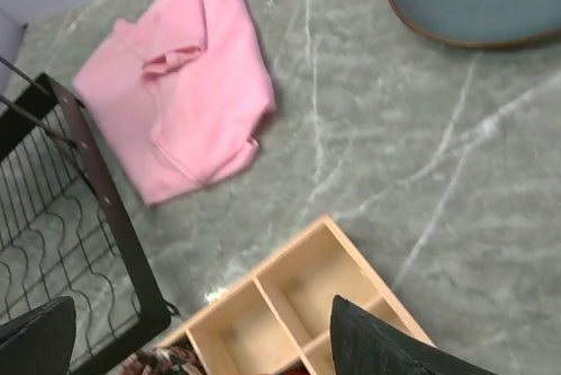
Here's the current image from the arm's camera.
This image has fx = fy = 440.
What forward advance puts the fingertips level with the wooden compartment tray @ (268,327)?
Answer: About 12.7 cm, forward only.
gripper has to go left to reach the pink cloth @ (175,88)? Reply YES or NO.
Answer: YES
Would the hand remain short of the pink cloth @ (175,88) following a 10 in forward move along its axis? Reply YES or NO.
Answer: YES
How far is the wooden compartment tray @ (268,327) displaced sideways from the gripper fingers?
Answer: 5.2 cm to the right.
